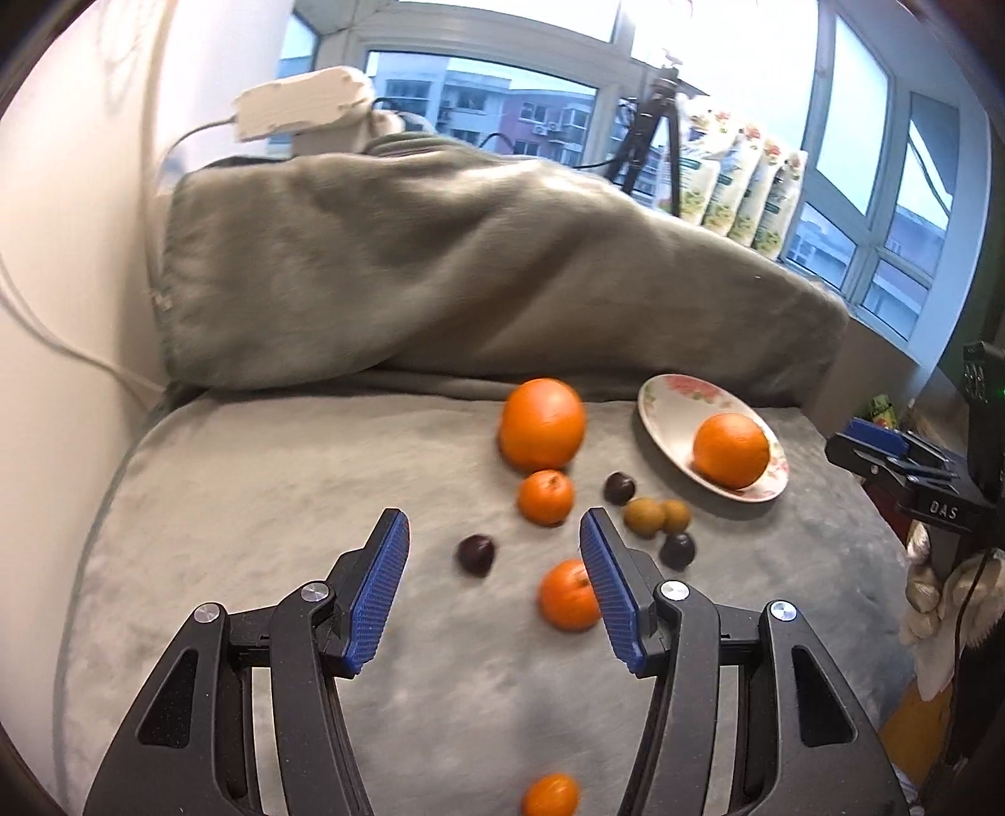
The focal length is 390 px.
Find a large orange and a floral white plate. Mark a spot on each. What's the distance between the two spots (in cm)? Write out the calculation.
Large orange: pixel (542, 426), depth: about 26.0 cm
Floral white plate: pixel (675, 403), depth: about 37.9 cm
Offset in the image plane: about 16.1 cm
Depth offset = 37.9 - 26.0 = 11.9 cm
Total distance = sqrt(offset in the image plane^2 + depth offset^2) = sqrt(16.1^2 + 11.9^2) = 20.0 cm
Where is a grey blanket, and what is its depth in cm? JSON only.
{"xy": [239, 503], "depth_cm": 21.0}
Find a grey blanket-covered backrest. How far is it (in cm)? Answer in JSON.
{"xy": [420, 253], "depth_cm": 26.0}
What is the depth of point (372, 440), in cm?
28.0
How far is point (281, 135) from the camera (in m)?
0.212
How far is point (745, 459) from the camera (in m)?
0.260
